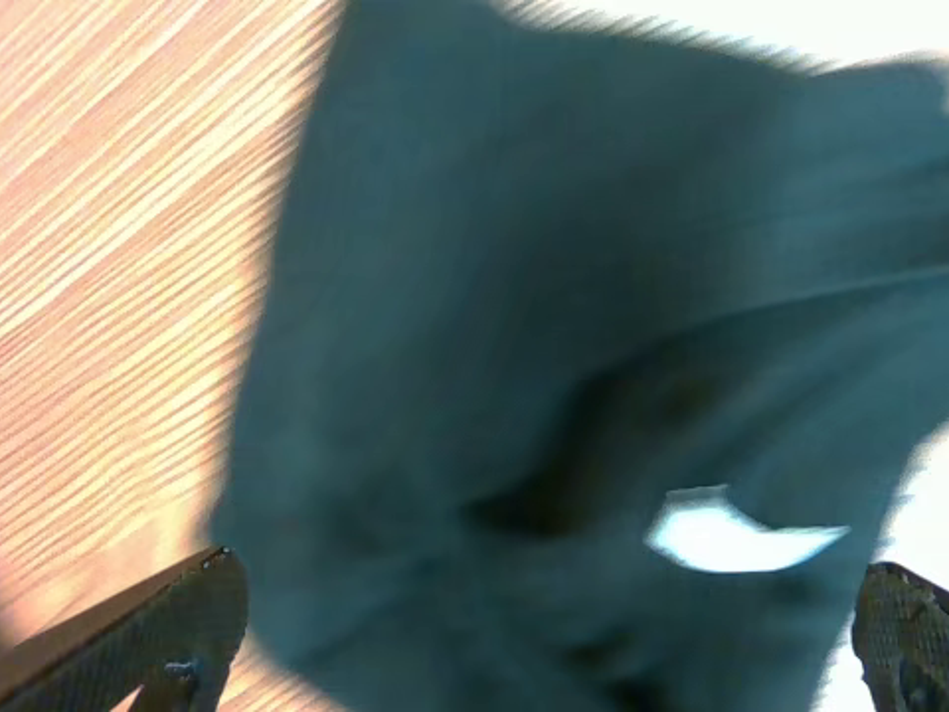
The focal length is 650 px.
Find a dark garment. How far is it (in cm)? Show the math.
Position in the image: (655, 277)
Endpoints: (257, 333), (930, 431)
Apparent span = sqrt((930 - 257)^2 + (431 - 333)^2) = 680 px
Physical span: about 22.7 cm
Distance from the camera = focal length * physical span / apparent span = 650 * 22.7 / 680 = 21.7 cm
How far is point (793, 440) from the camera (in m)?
0.203
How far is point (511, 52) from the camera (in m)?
0.196
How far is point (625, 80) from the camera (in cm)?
19.2
